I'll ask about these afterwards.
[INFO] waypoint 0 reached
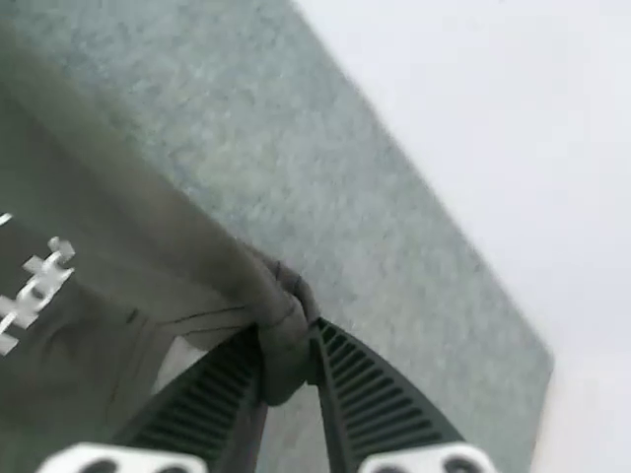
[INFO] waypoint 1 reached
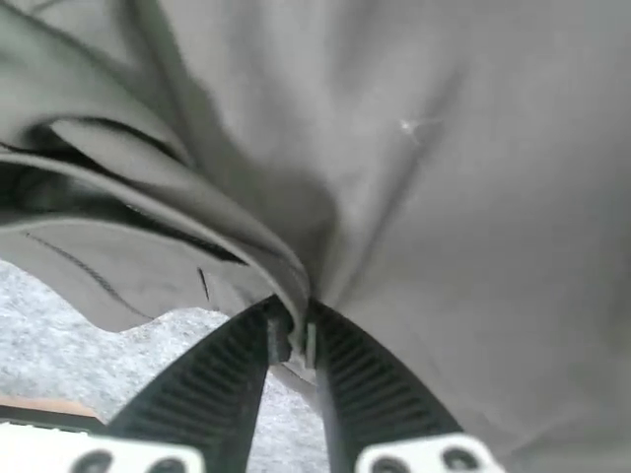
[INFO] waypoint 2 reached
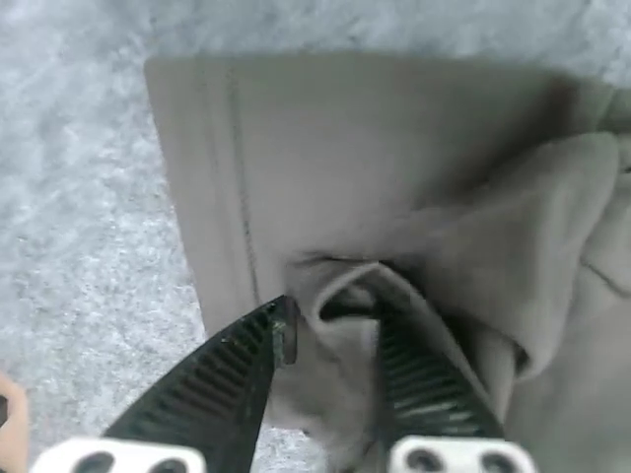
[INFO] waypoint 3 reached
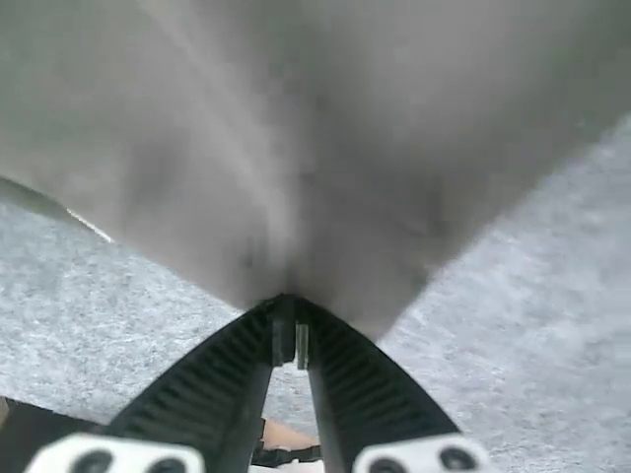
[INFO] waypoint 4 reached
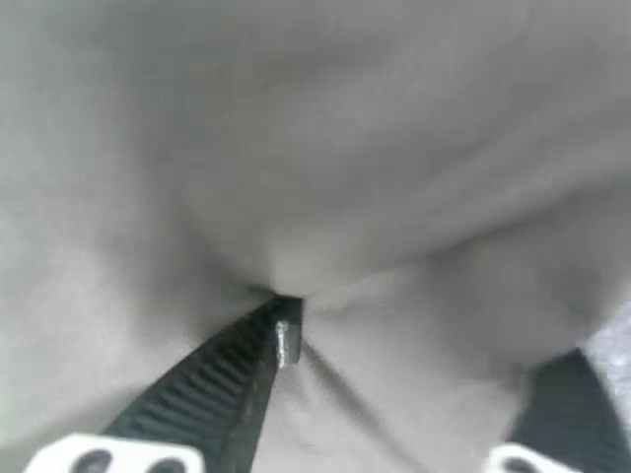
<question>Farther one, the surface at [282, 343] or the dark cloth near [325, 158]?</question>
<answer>The surface at [282, 343]</answer>
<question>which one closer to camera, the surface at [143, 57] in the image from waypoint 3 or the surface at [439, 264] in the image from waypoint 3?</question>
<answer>The surface at [143, 57] in the image from waypoint 3</answer>
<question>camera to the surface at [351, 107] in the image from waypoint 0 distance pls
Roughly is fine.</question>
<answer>38 centimetres</answer>
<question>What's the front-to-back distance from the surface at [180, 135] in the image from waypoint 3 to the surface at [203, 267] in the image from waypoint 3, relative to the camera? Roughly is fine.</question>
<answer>3 centimetres</answer>
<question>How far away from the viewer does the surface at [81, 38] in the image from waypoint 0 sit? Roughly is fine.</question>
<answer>24 centimetres</answer>
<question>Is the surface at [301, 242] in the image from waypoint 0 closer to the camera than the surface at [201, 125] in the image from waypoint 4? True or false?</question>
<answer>False</answer>
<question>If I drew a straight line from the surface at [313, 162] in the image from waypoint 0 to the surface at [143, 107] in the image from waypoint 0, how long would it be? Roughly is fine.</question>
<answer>13 centimetres</answer>
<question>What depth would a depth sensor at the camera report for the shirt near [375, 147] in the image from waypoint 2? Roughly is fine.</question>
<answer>11 centimetres</answer>
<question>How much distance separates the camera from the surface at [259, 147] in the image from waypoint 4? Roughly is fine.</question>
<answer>9 centimetres</answer>
